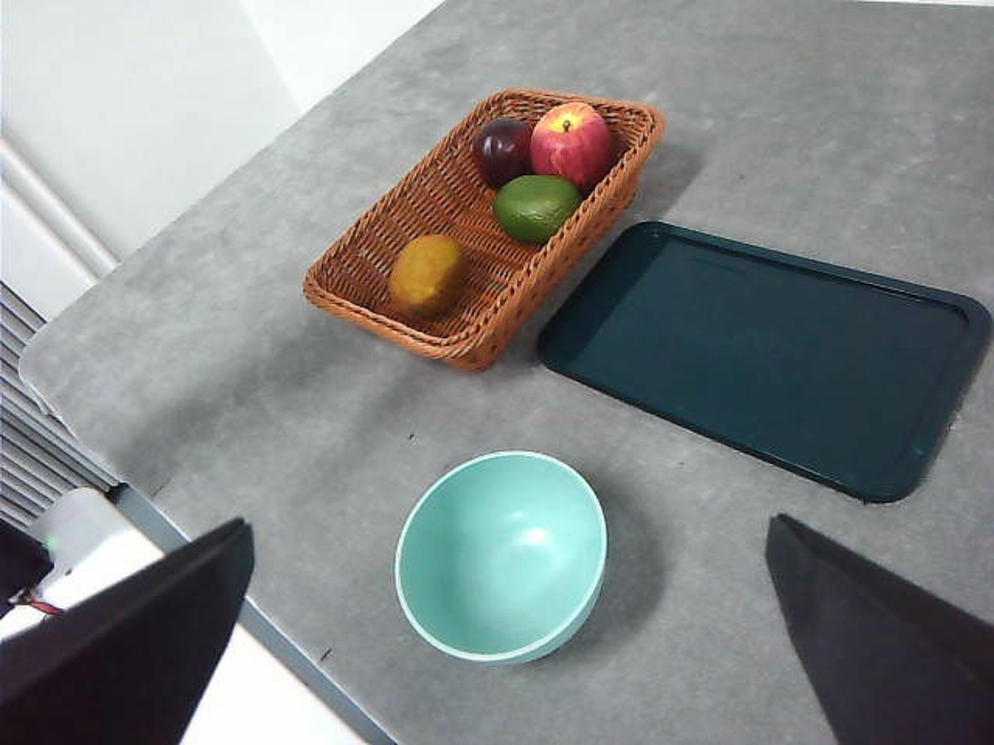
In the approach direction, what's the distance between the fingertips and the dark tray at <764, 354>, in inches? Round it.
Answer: 13
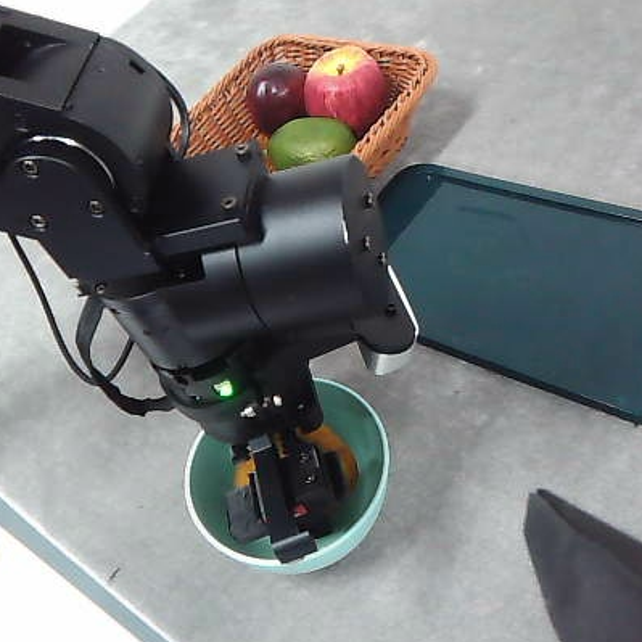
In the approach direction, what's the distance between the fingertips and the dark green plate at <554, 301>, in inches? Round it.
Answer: 14
